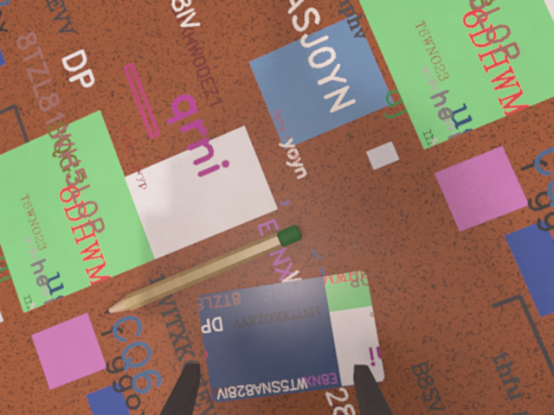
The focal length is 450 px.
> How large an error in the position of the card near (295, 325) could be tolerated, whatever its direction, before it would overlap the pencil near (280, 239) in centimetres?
0.7
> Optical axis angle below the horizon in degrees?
83
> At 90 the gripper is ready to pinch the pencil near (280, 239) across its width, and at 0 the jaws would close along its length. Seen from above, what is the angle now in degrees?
23
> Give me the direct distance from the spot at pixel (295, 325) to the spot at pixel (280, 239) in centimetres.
4.4
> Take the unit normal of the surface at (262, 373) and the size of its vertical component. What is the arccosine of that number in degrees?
0
